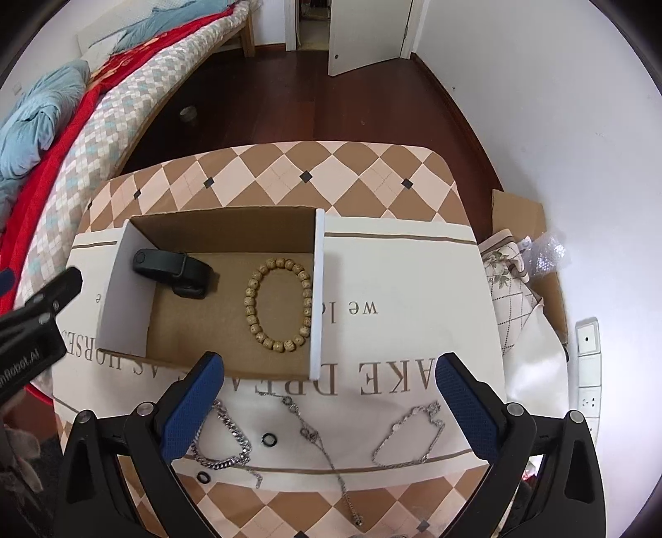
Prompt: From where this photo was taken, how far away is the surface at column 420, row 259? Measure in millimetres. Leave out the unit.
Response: 250

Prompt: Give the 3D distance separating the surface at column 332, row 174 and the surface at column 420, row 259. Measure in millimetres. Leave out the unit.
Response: 141

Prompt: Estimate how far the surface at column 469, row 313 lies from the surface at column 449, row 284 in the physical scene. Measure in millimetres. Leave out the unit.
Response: 36

